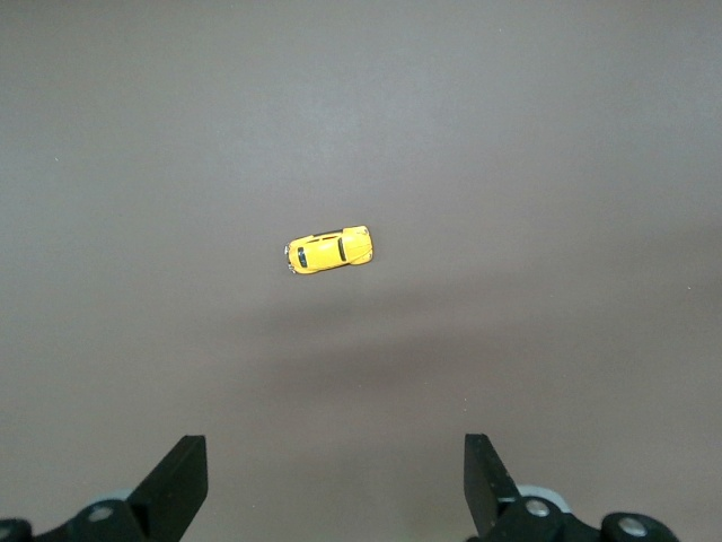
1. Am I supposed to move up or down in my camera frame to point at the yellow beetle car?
up
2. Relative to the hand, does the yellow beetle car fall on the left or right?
left
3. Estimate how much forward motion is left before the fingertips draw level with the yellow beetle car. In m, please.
about 0.383 metres
